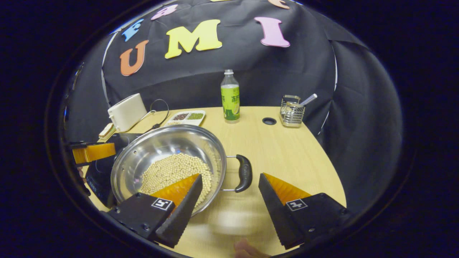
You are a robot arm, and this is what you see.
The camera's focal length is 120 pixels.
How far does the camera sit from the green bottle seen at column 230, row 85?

About 34.5 cm.

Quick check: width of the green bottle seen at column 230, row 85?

About 5.9 cm.

